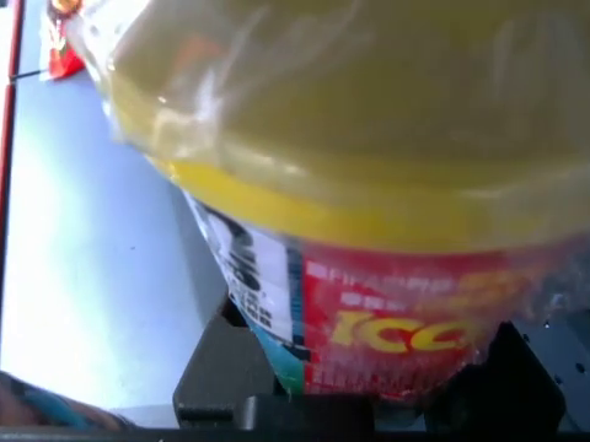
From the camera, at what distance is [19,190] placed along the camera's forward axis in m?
0.319

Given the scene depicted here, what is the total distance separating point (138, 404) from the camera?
0.724ft

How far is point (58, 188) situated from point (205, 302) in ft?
0.536

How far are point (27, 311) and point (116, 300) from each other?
0.056 meters

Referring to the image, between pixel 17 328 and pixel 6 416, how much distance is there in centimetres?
13.5

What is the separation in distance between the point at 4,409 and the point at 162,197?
0.188 metres

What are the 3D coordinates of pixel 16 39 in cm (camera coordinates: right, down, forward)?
(-31.6, -20.6, 46.4)

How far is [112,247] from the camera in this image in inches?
11.16

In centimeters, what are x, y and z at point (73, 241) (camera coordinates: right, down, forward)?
(-15.7, 1.4, 28.9)

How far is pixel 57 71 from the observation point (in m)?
0.407

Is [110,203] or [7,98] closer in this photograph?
[110,203]

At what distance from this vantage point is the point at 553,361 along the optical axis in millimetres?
203

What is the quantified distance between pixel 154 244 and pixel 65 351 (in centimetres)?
8.3

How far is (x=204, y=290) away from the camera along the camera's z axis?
261 mm

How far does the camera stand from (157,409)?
8.59 inches

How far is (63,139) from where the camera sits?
0.354 metres

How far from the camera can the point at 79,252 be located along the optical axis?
0.927 ft

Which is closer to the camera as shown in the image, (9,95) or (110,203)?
(110,203)

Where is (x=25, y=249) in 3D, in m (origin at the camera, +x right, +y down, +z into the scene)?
(-0.190, 0.020, 0.287)

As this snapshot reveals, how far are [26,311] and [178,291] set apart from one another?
97 mm
